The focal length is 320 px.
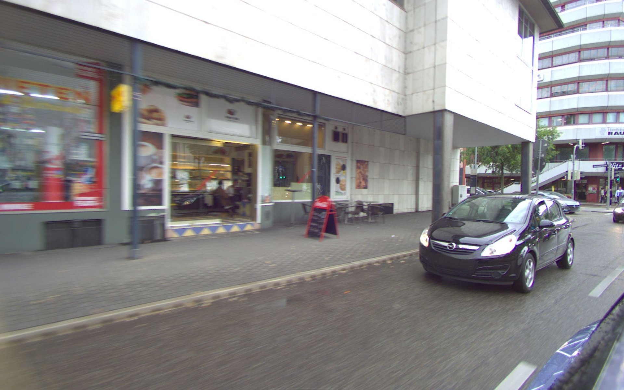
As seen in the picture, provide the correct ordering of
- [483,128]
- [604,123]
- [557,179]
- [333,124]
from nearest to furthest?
[333,124] → [483,128] → [604,123] → [557,179]

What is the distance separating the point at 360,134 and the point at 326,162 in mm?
2395

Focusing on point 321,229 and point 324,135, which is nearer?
point 321,229

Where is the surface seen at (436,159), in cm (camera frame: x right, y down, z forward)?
(423, -101, 1060)

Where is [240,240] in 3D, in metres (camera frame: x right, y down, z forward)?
(-1.60, 1.12, 7.66)

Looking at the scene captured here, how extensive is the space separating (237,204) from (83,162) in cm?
441

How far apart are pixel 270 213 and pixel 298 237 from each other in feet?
5.65

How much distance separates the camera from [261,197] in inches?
382

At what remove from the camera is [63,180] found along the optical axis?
6.45m

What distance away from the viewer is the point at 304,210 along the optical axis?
11225 mm

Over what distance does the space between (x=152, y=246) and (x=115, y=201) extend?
1286mm

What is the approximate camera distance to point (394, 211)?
1542 centimetres

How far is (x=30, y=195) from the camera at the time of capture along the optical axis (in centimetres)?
639

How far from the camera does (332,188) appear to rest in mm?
12658

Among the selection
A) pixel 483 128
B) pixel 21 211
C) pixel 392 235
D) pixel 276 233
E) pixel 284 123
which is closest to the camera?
pixel 21 211

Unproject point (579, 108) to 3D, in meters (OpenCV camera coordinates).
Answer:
(31.10, -9.07, 36.88)

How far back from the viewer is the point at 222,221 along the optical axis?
9.14 m

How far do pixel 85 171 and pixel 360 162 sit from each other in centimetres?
984

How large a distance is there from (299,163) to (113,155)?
305 inches

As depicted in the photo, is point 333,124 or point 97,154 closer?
point 97,154

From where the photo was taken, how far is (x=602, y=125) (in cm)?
3582

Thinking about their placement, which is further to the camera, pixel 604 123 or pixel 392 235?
pixel 604 123

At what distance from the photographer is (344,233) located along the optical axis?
9.19 metres
